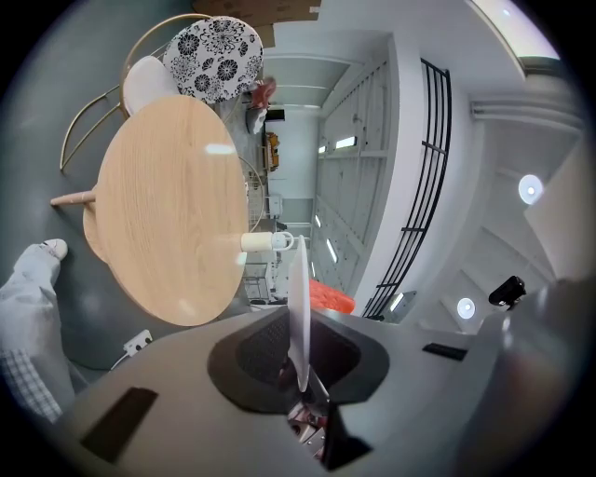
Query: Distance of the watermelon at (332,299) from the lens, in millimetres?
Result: approximately 130 mm
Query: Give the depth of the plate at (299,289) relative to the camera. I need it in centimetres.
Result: approximately 9.8 cm
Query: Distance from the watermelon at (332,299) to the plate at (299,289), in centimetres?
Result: approximately 5.2 cm
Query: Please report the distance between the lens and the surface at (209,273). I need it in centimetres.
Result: approximately 30.5 cm
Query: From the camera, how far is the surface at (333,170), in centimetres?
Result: approximately 421.3 cm
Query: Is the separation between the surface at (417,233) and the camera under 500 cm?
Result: yes
